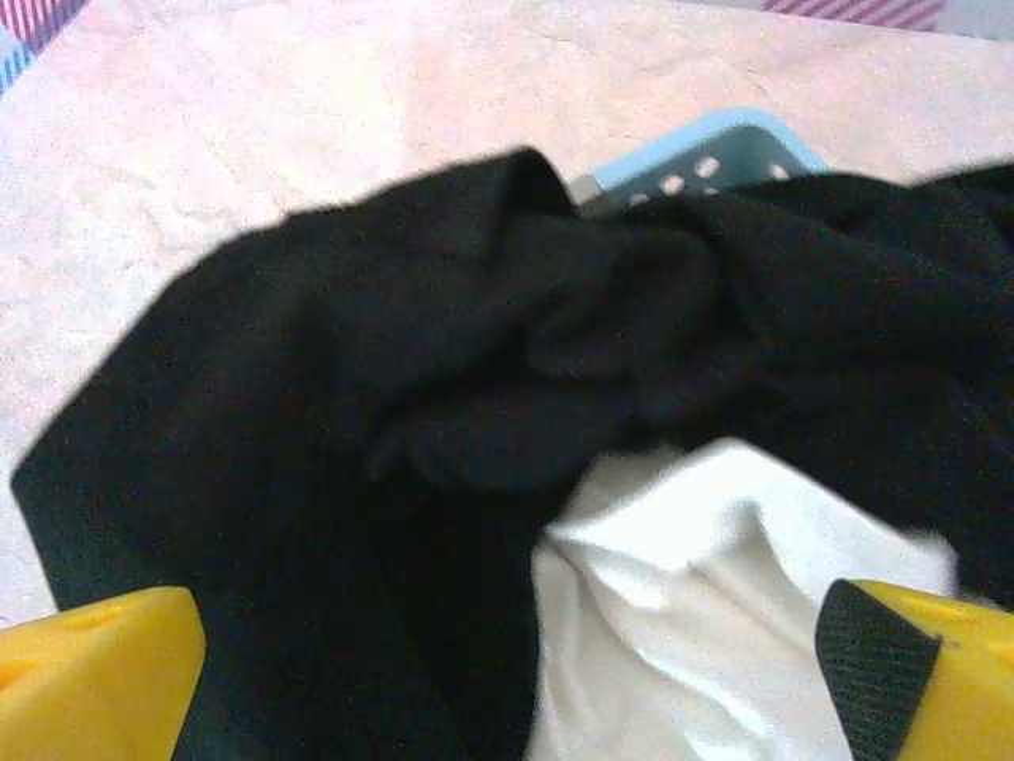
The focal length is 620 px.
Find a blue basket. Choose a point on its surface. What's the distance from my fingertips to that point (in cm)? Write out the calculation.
Where the fingertips would meet: pixel (509, 617), depth ~ 9.3 cm
Blue basket: pixel (737, 146), depth ~ 22.2 cm
Forward = object depth - fingertip depth = 22.2 - 9.3 = 12.9 cm
Right of the fingertips ~ 8.4 cm
Down from the fingertips ~ -12.0 cm
Straight-line distance = sqrt(forward**2 + right**2 + down**2) = sqrt(12.9**2 + 8.4**2 + (-12.0)**2) = 19.5 cm
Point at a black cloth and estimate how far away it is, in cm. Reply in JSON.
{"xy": [336, 436], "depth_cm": 12.6}
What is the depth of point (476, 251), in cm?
12.2
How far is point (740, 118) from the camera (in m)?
0.22
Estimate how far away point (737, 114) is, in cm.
21.9
